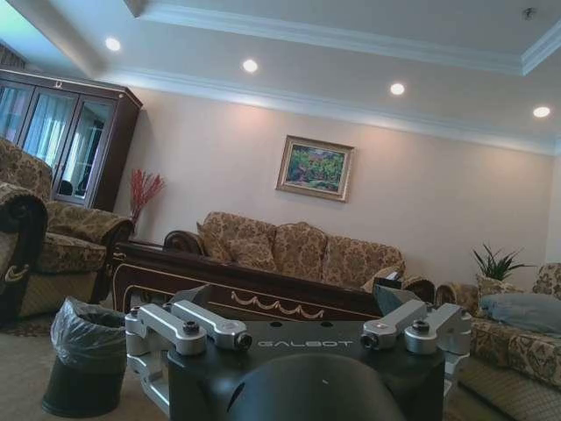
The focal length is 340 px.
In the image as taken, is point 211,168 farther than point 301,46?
Yes

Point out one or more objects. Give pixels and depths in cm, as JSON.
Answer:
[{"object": "trash bin", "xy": [83, 355], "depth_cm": 99.6}]

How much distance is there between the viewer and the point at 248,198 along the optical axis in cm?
374.8

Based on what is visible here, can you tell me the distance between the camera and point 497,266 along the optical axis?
125.93 inches

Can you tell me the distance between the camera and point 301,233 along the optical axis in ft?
11.18

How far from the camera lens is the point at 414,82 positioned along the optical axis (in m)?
3.22

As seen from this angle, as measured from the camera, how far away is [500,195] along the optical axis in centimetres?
362.2

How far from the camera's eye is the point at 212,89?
13.035ft

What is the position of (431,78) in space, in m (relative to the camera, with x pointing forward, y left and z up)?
(3.089, -1.411, 1.224)

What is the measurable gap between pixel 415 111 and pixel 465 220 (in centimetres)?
129.0

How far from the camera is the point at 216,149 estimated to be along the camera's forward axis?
3.86m

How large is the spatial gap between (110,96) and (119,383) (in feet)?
10.73

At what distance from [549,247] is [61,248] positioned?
167.80 inches

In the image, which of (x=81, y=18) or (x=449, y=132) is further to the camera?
(x=449, y=132)

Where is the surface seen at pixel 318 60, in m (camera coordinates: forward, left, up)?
(3.168, -0.391, 1.413)

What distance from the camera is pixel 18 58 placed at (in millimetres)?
3949

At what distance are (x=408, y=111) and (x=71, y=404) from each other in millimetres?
3821

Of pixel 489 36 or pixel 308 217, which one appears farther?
pixel 308 217
